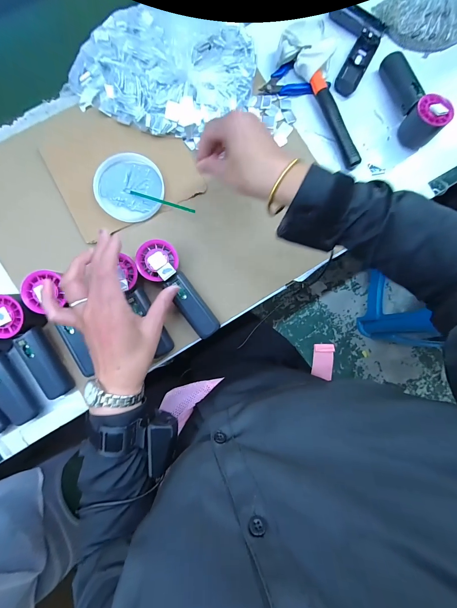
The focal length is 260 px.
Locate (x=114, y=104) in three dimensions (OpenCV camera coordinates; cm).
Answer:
(-17.6, -30.9, 40.7)

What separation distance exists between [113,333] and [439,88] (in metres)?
0.700

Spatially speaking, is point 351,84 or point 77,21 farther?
point 77,21

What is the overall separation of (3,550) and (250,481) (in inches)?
26.49

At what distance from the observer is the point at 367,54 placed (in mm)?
453

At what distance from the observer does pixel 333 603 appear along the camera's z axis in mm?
126

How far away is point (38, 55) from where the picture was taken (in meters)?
0.526

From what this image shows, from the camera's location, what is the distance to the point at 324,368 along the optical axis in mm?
413

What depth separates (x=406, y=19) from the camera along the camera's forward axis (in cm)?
45.0

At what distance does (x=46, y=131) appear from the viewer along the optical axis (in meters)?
0.402

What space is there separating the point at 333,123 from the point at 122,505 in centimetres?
61.8

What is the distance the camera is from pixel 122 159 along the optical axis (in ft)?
1.332

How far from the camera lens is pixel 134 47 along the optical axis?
400 millimetres

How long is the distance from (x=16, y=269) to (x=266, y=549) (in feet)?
1.473

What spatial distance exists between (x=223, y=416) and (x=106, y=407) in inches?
5.20

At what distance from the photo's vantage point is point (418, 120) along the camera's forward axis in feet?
1.375

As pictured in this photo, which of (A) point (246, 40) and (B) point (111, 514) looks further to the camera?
(A) point (246, 40)

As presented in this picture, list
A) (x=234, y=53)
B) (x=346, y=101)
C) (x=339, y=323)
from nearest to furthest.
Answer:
1. (x=234, y=53)
2. (x=346, y=101)
3. (x=339, y=323)

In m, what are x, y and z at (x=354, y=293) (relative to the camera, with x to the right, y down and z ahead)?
(0.571, -0.049, 1.188)

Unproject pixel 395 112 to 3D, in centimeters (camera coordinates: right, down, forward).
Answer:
(28.5, -32.7, 44.8)

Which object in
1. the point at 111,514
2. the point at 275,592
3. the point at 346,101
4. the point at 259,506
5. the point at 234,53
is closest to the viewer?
the point at 275,592

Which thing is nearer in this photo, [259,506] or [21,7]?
[259,506]

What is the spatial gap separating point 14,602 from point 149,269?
2.155 ft
